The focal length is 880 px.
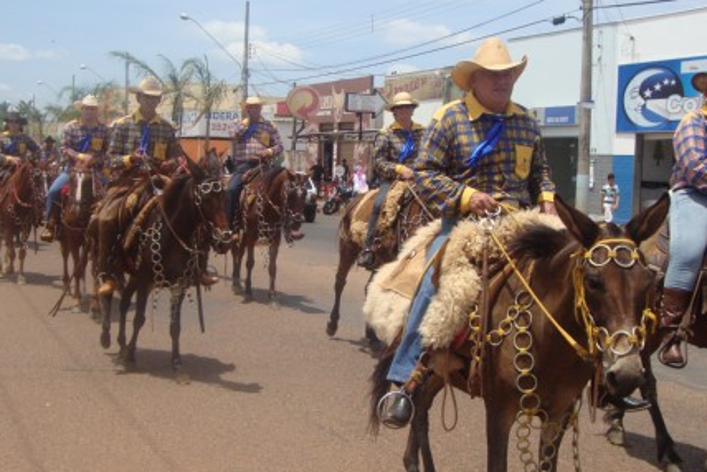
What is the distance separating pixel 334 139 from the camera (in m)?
44.3

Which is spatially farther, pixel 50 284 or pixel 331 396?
pixel 50 284

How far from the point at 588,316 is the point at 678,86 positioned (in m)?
25.6

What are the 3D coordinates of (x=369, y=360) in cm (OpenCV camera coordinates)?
(17, 135, 950)

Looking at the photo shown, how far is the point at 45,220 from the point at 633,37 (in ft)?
70.6

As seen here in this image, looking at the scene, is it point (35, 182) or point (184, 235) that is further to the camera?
point (35, 182)

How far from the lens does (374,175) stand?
11.5 m

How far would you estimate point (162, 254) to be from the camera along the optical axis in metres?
8.87

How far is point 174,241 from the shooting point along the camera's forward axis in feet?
29.2

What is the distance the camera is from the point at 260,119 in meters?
14.0

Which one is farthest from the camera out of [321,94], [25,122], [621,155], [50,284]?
[321,94]

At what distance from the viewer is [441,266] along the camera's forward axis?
493 centimetres

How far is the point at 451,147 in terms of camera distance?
5.28m

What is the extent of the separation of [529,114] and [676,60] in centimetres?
2437

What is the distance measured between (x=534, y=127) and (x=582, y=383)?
1.70 meters

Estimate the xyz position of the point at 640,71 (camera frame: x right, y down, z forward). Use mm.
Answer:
(9353, -5364, 28677)

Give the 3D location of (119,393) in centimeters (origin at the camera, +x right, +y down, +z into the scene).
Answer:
(-208, 140, 784)

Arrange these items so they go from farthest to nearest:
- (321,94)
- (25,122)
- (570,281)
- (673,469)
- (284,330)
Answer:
(321,94) → (25,122) → (284,330) → (673,469) → (570,281)

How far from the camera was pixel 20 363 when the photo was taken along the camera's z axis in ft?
28.8

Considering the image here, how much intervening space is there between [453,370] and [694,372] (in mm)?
5697

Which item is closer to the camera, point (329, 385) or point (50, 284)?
point (329, 385)

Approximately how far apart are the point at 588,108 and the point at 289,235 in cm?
1366

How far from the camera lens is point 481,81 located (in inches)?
206
